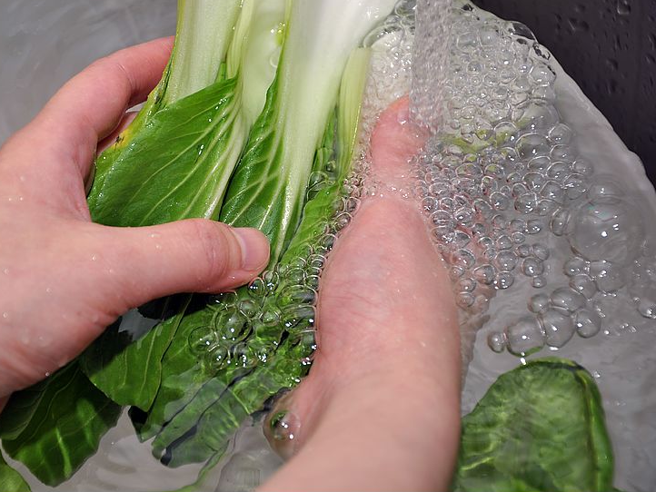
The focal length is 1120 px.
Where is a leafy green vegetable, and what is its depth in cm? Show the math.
Position in the image: (537, 434)
Edges: (459, 459), (602, 412)
Apparent size = sqrt((602 - 459)^2 + (459 - 412)^2) = 151 px
True size: about 5.1 cm
Distance = focal length * true size / apparent size = 1120 * 5.1 / 151 = 37.8 cm
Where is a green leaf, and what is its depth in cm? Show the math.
Position in the image: (214, 390)
Edges: (165, 461), (334, 113)
Apparent size = sqrt((334 - 165)^2 + (461 - 113)^2) = 387 px
True size: about 13.9 cm
Distance = focal length * true size / apparent size = 1120 * 13.9 / 387 = 40.2 cm
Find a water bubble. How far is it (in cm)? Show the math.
Position in the image: (607, 231)
Edges: (568, 235), (643, 230)
Apparent size = sqrt((643 - 568)^2 + (235 - 230)^2) = 75 px
True size: about 3.0 cm
Distance = focal length * true size / apparent size = 1120 * 3.0 / 75 = 44.8 cm
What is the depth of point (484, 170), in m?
0.46
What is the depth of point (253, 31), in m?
0.46
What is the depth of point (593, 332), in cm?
42.5
